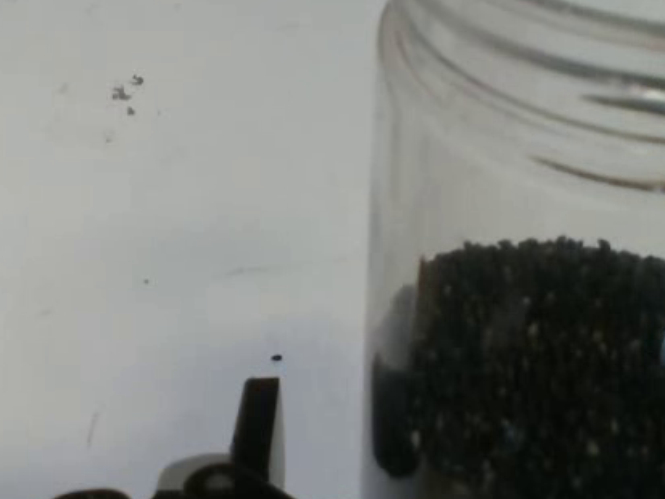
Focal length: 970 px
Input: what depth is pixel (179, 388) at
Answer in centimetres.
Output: 28.1 centimetres.
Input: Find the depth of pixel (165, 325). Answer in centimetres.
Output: 29.8 centimetres.
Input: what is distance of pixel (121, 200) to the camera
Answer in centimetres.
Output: 33.8 centimetres.
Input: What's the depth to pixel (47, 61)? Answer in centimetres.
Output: 39.7 centimetres.
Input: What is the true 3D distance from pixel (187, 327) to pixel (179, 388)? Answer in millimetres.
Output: 23 millimetres.
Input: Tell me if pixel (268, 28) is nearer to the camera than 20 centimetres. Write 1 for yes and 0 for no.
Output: 0
